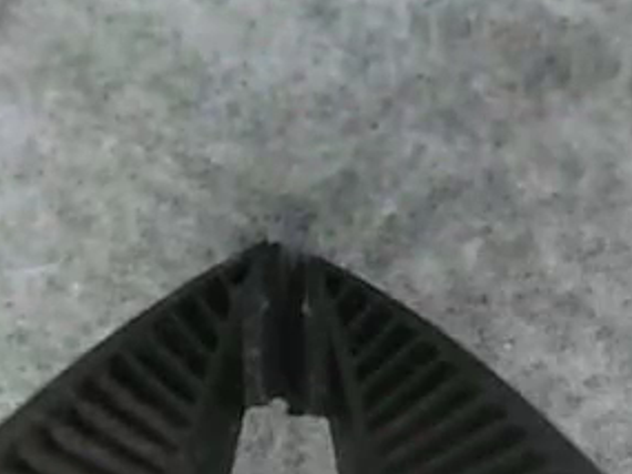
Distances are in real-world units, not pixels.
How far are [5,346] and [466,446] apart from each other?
0.188 feet

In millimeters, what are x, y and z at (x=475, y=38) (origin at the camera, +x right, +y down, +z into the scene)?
(18, -22, 110)

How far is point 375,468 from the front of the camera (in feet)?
0.309

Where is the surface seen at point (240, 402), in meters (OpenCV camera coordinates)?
(-0.008, 0.018, 0.113)

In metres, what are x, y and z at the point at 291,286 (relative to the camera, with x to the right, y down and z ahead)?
(-0.003, 0.006, 0.120)

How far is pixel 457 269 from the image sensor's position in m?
0.120

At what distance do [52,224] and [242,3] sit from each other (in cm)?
3.4

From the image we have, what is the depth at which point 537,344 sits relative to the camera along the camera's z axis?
12.4 cm

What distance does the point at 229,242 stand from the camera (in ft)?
0.388

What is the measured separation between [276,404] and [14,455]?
1.51 inches

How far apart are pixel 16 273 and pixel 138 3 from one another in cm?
3.5

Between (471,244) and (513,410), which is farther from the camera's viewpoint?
(471,244)

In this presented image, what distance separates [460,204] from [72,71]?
4.7cm

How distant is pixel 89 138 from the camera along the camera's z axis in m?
0.113

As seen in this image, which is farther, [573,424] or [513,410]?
[573,424]

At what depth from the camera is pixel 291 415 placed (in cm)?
12.3

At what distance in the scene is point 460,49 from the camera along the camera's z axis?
0.363ft

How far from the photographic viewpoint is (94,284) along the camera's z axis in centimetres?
12.0

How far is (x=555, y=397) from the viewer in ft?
0.417

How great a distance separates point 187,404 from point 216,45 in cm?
3.8
